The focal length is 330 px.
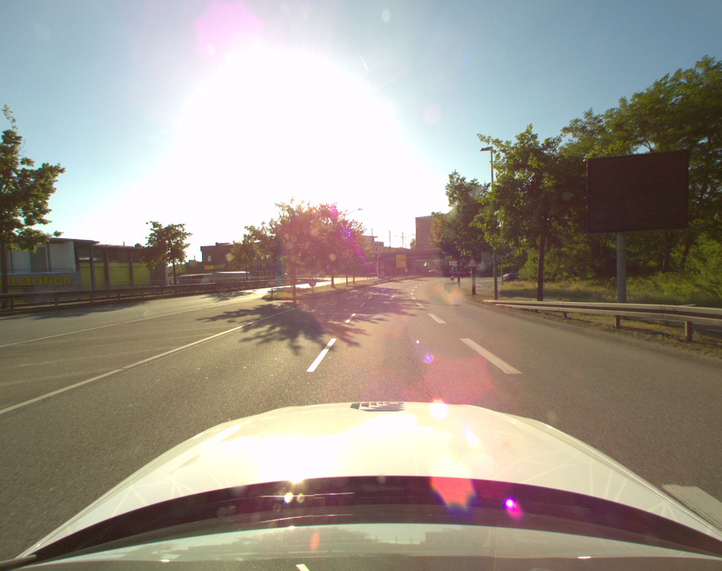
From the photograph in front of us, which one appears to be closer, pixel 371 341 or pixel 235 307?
pixel 371 341

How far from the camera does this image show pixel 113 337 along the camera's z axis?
8.93 m

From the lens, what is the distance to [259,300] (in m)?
22.4

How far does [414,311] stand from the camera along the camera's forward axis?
49.4ft

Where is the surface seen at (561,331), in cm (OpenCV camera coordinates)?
(557, 126, 885)

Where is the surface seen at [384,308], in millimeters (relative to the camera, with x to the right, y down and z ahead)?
(1242, 1141, 16823)

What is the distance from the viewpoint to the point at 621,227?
29.3 ft

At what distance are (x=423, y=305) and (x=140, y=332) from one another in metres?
12.7

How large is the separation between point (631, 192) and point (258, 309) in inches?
588

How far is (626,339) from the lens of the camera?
7.08 metres

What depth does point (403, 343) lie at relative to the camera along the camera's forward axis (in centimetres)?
777

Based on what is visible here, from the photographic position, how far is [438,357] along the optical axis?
6.25 m

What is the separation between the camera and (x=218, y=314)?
14.3 m

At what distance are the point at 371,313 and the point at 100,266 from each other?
37.0 metres

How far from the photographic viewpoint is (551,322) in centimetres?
1018

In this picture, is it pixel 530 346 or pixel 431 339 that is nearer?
pixel 530 346

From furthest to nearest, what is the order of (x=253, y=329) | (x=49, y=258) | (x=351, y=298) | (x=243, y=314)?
(x=49, y=258)
(x=351, y=298)
(x=243, y=314)
(x=253, y=329)

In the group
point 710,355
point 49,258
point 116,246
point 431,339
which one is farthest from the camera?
point 116,246

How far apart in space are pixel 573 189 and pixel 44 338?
53.7 ft

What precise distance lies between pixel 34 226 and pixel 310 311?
1305 cm

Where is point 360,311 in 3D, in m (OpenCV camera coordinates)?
(0.02, 1.17, 15.17)

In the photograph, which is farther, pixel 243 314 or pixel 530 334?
pixel 243 314

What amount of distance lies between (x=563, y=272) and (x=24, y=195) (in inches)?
1345
